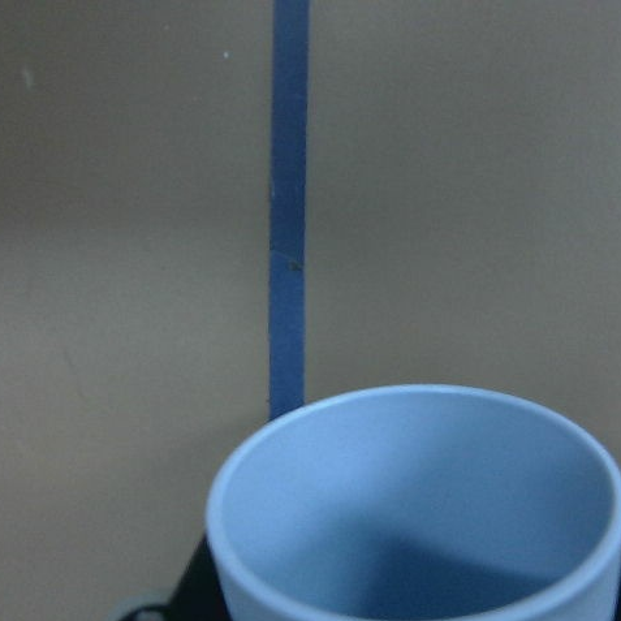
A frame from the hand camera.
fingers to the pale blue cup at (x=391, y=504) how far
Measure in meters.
0.008

